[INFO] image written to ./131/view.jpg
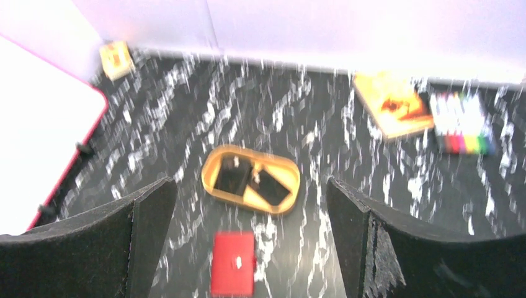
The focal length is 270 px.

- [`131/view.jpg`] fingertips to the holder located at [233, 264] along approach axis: 3 inches
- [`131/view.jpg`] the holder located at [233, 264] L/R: Left
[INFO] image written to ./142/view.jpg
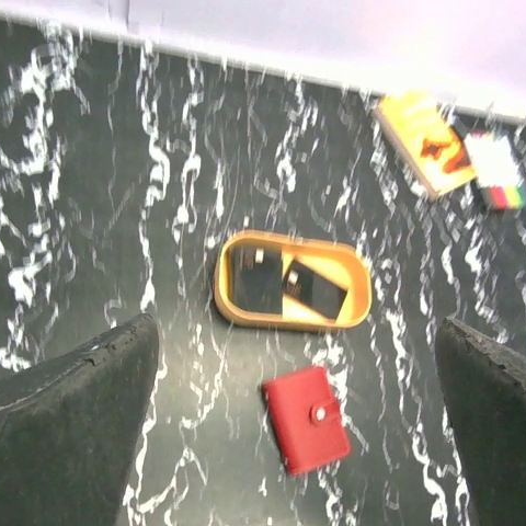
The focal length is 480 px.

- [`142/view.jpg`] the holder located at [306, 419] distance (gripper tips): 16 inches
